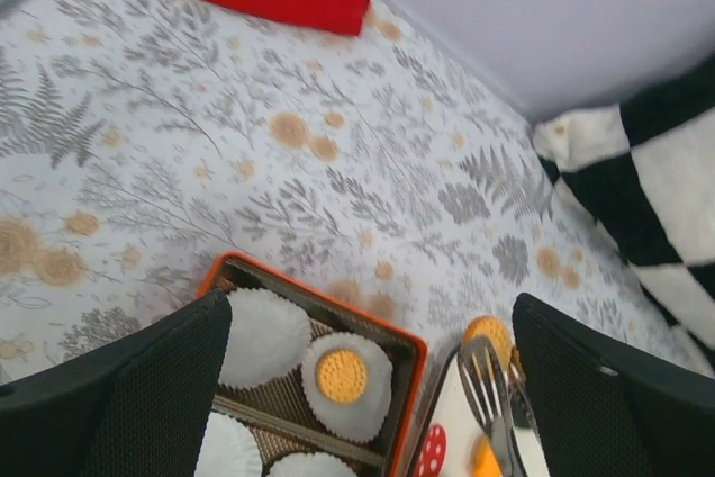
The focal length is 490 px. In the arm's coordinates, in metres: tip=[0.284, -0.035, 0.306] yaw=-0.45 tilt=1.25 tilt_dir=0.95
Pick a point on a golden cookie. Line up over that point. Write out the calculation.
Golden cookie: at (343, 370)
Going straight down, the gripper lands at: (215, 369)
Gap right in the picture ≈ 0.108 m
Gap up in the picture ≈ 0.001 m
Picture right, in the arm's axes = (cos(yaw), sin(yaw)) = (cos(-0.45), sin(-0.45)) = (0.900, -0.435)
Picture up, in the arm's axes = (-sin(yaw), cos(yaw)) = (0.435, 0.900)
Move = gap right · picture right + gap up · picture up = 0.108 · (0.900, -0.435) + 0.001 · (0.435, 0.900) = (0.098, -0.046) m
New position = tip + move = (0.284, -0.035) + (0.098, -0.046) = (0.382, -0.081) m
Length of the move = √(0.098² + (-0.046)²) = 0.108 m
Lined up already (within 0.02 m)? 0.108 ≥ 0.02, so no
